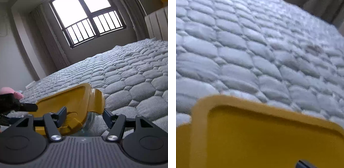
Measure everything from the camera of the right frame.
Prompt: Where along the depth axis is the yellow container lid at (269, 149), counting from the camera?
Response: 187mm

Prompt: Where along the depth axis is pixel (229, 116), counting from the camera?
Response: 190mm

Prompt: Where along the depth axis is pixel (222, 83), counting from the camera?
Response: 336mm

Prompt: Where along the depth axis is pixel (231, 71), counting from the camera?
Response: 375mm

